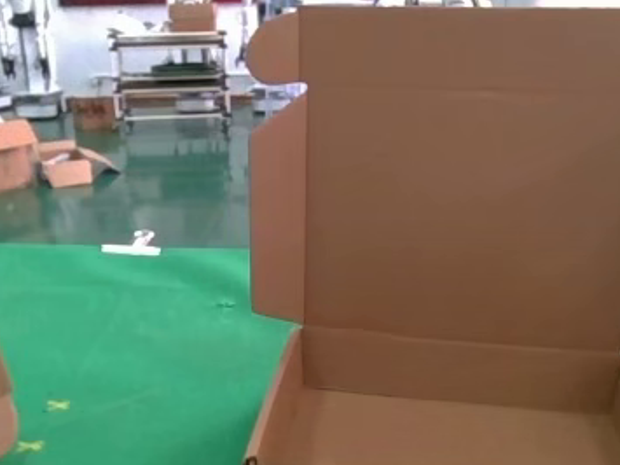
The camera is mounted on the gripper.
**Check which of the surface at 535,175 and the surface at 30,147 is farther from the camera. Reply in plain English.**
The surface at 30,147.

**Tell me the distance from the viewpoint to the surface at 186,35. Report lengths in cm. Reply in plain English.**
Depth: 408.6 cm.

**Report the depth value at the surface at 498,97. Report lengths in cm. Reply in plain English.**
Maybe 42.4 cm.

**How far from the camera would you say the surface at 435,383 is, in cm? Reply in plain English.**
49.0 cm, roughly.

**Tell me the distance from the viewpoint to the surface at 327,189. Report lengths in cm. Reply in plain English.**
45.2 cm from the camera.

